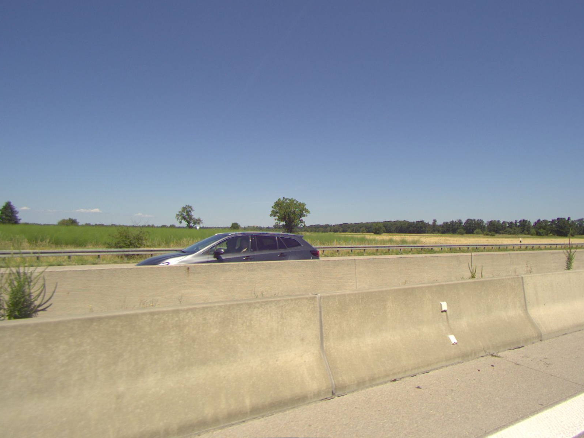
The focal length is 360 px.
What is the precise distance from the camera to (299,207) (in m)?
71.3

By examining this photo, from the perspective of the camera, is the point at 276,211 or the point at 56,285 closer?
the point at 56,285

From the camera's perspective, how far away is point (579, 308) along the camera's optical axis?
576 cm

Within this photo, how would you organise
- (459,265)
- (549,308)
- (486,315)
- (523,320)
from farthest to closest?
(459,265) → (549,308) → (523,320) → (486,315)

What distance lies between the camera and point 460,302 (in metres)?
4.44

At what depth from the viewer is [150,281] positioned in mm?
4677

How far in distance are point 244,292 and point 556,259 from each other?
9535 mm

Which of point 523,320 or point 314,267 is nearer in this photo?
point 523,320

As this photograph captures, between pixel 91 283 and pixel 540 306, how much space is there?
621 cm

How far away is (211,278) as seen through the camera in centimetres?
509

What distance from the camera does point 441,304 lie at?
4.19 metres

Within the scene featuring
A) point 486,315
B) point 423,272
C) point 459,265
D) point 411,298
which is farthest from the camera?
point 459,265

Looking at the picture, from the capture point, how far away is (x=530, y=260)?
31.2ft

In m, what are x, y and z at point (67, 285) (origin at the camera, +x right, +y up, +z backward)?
(-2.63, -0.75, -4.22)

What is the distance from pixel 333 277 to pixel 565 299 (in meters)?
3.72

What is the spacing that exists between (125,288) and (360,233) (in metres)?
47.6

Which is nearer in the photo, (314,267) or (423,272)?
(314,267)

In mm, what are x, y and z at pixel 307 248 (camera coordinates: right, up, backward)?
(401, -762, -9536)

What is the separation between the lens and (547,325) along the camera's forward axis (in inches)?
201

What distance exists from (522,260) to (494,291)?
218 inches

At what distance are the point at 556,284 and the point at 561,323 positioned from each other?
63 centimetres

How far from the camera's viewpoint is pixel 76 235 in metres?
27.1

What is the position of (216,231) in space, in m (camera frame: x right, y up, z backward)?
(-7.62, -1.21, -36.44)
